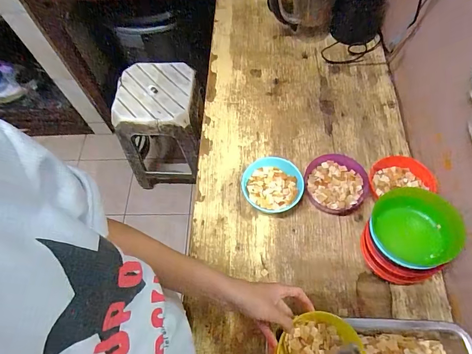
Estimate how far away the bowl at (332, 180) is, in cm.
62.7
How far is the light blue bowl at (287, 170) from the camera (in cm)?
61.6
